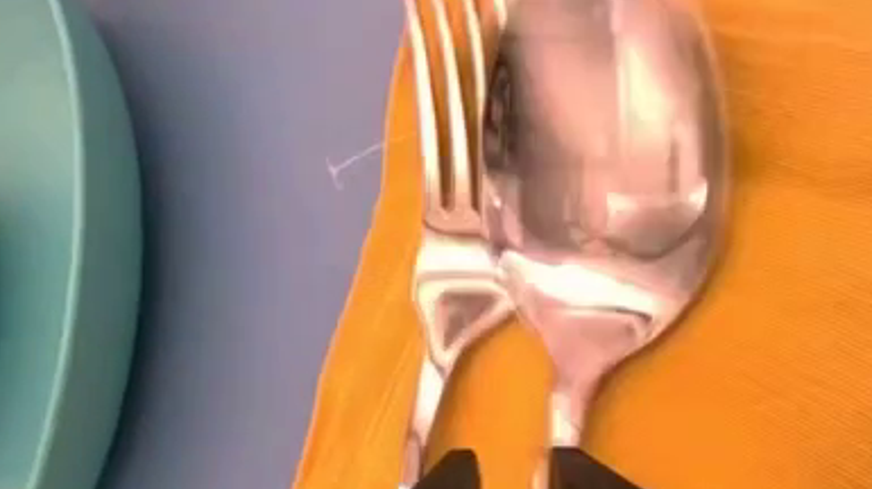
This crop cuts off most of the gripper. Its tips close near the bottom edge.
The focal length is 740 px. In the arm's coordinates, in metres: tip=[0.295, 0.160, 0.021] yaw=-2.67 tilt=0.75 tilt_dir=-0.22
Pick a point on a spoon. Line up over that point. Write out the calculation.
Spoon: pixel (603, 123)
Going straight down, the gripper lands at: (574, 466)
Gap right in the picture ≈ 0.010 m
Gap up in the picture ≈ 0.057 m
Picture right, in the arm's axes = (cos(yaw), sin(yaw)) = (cos(-2.67), sin(-2.67)) = (-0.891, -0.454)
Picture up, in the arm's axes = (-sin(yaw), cos(yaw)) = (0.454, -0.891)
Move = gap right · picture right + gap up · picture up = 0.010 · (-0.891, -0.454) + 0.057 · (0.454, -0.891) = (0.017, -0.055) m
New position = tip + move = (0.295, 0.160) + (0.017, -0.055) = (0.312, 0.105) m
Distance to move = √(0.017² + (-0.055)²) = 0.058 m
Lined up to begin with (within 0.02 m)? 0.058 ≥ 0.02, so no
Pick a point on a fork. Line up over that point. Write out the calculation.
Fork: pixel (440, 155)
Going straight down, the gripper lands at: (574, 466)
Gap right in the picture ≈ -0.022 m
Gap up in the picture ≈ 0.057 m
Picture right, in the arm's axes = (cos(yaw), sin(yaw)) = (cos(-2.67), sin(-2.67)) = (-0.891, -0.454)
Picture up, in the arm's axes = (-sin(yaw), cos(yaw)) = (0.454, -0.891)
Move = gap right · picture right + gap up · picture up = -0.022 · (-0.891, -0.454) + 0.057 · (0.454, -0.891) = (0.045, -0.041) m
New position = tip + move = (0.295, 0.160) + (0.045, -0.041) = (0.340, 0.119) m
Distance to move = √(0.045² + (-0.041)²) = 0.061 m
Lined up to begin with (within 0.02 m)? 0.061 ≥ 0.02, so no
